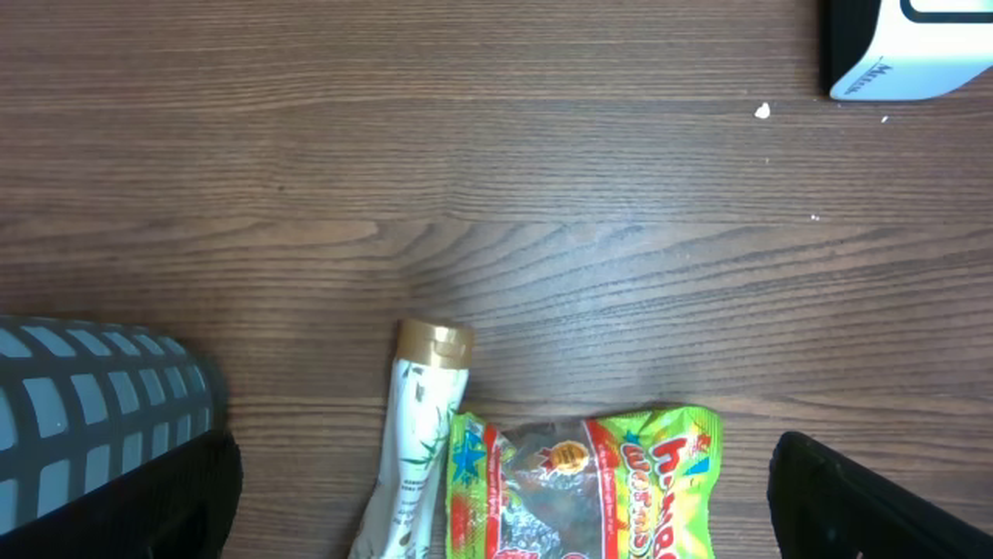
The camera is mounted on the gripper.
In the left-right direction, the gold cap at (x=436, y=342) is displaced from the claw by 1.5 inches left.
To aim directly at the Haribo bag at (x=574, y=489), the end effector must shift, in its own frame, down.
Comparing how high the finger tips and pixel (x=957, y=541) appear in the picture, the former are higher.
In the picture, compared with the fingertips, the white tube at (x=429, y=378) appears higher.
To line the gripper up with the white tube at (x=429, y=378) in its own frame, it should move 1.6 inches left and 4.4 inches down.
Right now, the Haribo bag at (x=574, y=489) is 9.3 inches from the gripper tips.
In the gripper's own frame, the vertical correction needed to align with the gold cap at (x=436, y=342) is 3.7 inches down.
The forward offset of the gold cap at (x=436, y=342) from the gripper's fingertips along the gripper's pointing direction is 7.3 inches.
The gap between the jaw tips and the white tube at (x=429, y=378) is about 8.2 inches.
